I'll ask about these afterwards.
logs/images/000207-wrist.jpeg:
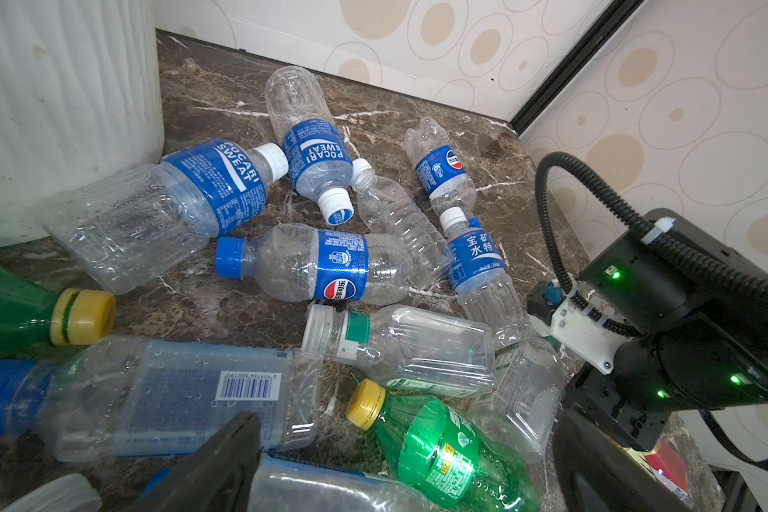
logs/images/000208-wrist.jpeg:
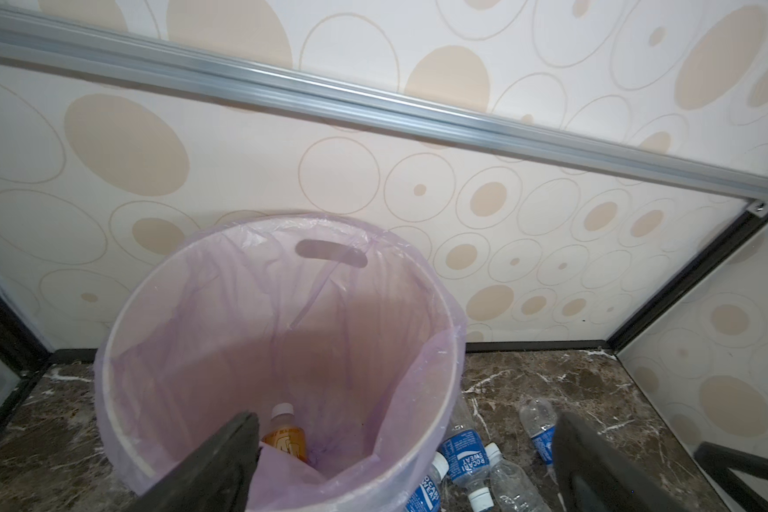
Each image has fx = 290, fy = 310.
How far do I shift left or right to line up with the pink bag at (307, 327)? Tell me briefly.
Best guess: 13.8 cm left.
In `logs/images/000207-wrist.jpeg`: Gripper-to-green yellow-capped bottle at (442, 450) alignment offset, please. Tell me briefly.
Slide 2.8 cm right and 11.5 cm down.
